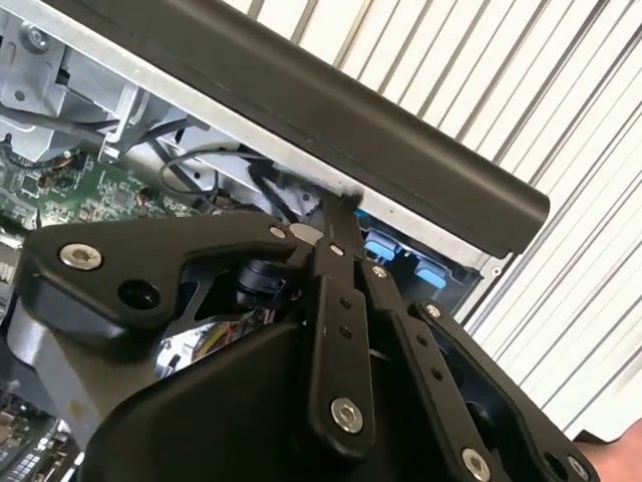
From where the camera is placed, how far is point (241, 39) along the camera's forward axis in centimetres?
17.2

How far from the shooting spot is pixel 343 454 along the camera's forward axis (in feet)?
0.198

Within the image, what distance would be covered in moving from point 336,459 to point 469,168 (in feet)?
0.516

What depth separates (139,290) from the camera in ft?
0.244

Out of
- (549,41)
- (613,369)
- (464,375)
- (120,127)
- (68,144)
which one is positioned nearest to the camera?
(464,375)

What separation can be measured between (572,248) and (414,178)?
25.7cm

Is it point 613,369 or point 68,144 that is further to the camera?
point 613,369

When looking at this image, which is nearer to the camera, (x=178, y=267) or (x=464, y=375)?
(x=178, y=267)

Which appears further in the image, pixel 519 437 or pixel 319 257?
pixel 319 257

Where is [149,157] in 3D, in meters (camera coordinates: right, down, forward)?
(-0.151, -0.073, 0.353)

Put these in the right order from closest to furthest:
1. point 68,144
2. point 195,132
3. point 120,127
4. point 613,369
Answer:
point 120,127
point 195,132
point 68,144
point 613,369

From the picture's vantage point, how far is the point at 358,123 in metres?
0.179

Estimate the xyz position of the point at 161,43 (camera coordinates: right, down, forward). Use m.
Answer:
(-0.069, -0.085, 0.172)

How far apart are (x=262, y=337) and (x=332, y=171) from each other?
0.382 feet

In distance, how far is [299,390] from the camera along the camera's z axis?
7.2 centimetres

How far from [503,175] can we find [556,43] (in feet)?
0.611

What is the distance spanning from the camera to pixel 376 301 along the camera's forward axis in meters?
0.116

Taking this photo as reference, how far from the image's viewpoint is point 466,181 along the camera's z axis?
0.186 m

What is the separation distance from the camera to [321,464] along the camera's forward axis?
62mm

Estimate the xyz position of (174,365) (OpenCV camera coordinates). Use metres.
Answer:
(-0.148, 0.127, 0.401)

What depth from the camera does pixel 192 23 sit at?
169 mm

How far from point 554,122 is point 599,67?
0.157 feet

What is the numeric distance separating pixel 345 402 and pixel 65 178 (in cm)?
37.0
